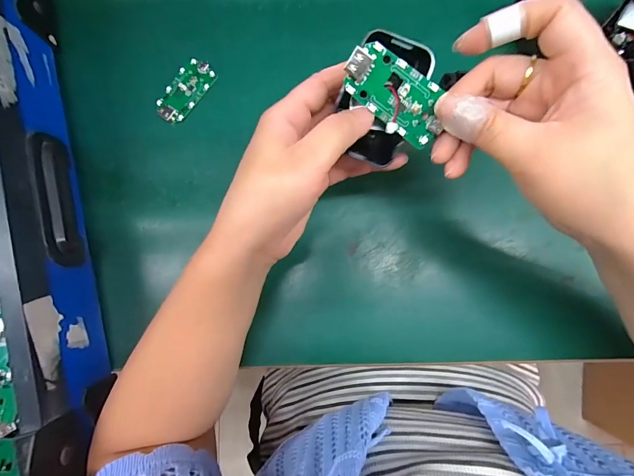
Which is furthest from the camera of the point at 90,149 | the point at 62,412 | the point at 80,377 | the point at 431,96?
the point at 90,149

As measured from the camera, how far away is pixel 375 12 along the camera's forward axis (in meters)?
0.316

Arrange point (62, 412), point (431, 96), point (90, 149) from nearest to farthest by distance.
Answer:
point (431, 96) < point (62, 412) < point (90, 149)

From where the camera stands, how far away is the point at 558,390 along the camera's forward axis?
1.024 metres

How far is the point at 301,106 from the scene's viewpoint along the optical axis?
0.625ft

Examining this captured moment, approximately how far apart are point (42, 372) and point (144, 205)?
146mm

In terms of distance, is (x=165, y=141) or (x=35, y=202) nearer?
(x=35, y=202)

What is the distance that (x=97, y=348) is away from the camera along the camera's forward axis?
0.882 feet

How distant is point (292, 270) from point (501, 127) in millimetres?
202

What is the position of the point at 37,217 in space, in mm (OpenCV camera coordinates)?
(-201, -15, 237)

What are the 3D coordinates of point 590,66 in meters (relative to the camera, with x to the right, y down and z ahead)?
(0.119, -0.075, 0.143)

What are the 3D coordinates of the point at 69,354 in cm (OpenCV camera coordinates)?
(-18.0, 8.5, 23.9)

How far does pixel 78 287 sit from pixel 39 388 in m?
0.079

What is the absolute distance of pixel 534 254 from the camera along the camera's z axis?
0.946 feet

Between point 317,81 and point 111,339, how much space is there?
0.269 m

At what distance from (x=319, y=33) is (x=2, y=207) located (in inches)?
11.38

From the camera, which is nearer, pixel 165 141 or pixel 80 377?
pixel 80 377

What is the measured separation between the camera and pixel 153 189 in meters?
0.302

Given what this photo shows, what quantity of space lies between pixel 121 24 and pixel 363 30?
232mm

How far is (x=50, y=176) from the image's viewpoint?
9.94 inches

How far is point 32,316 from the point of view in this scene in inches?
8.42

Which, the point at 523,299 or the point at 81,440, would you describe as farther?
the point at 523,299

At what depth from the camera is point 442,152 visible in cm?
19.0
